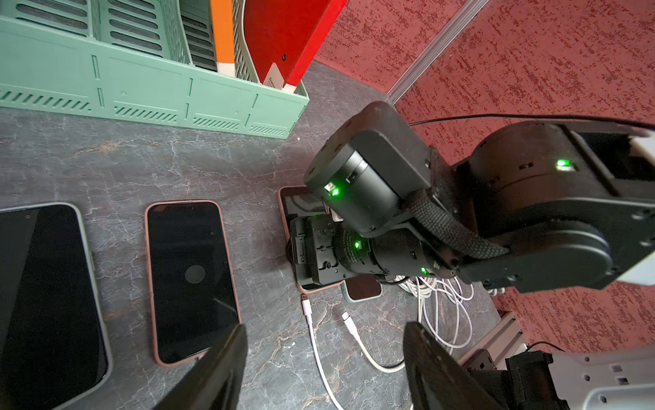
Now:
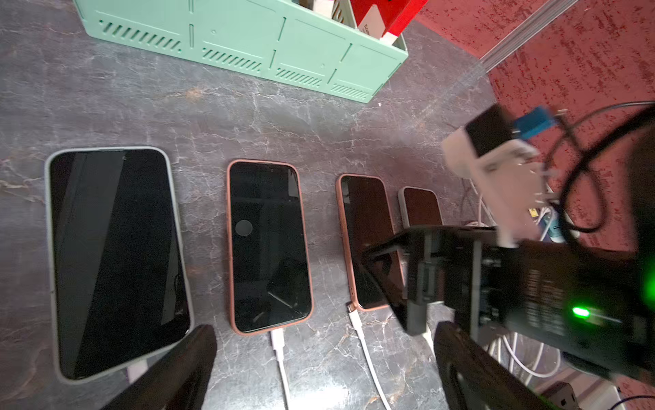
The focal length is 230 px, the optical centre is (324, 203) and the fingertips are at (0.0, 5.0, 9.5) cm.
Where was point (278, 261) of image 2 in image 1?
[202, 291]
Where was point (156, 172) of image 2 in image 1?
[65, 226]
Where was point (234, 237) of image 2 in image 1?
[156, 277]
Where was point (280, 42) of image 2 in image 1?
[191, 97]
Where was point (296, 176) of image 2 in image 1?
[218, 210]
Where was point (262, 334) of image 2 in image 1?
[190, 362]
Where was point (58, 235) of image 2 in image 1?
out of view
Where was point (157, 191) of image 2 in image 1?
[67, 244]
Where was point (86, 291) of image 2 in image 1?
out of view
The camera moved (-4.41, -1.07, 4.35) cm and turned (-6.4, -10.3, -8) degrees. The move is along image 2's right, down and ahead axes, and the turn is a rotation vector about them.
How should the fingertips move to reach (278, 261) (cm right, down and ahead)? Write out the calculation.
In image 1: (202, 291)
Lens distortion: small
Without the rotation = (202, 291) rotated by (6.4, 10.3, 8) degrees = (246, 244)
Disparity in x = 246 - 278 = -32 px
Pixels from centre = 246 - 324 = -78 px
Depth = (focal length * move right - pixels from centre * move ahead) / disparity = (230 * (-4.41) - (-78) * 4.35) / (-32) = (-1014.3 - (-339.3)) / (-32) = -675 / (-32) = 21.1 cm
Right of the camera ~ -4.3 cm
Down from the camera ~ 5.0 cm
Offset = (right, down, depth) - fingertips = (-4.3, 5.0, 21.1) - (0.0, 5.0, 9.5) = (-4.3, 0.0, 11.6) cm
Between the fingers? no
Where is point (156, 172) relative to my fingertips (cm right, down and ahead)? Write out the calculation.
In image 1: (65, 226)
Lens distortion: small
Without the rotation = (65, 226) rotated by (6.4, 10.3, 8) degrees = (144, 171)
Disparity in x = 144 - 156 = -12 px
Pixels from centre = 144 - 324 = -180 px
Depth = (focal length * move right - pixels from centre * move ahead) / disparity = (230 * (-4.41) - (-180) * 4.35) / (-12) = (-1014.3 - (-783)) / (-12) = -231.3 / (-12) = 19.3 cm
Right of the camera ~ -14.2 cm
Down from the camera ~ -2.5 cm
Offset = (right, down, depth) - fingertips = (-14.2, -2.5, 19.3) - (0.0, 5.0, 9.5) = (-14.2, -7.5, 9.8) cm
Between the fingers? no
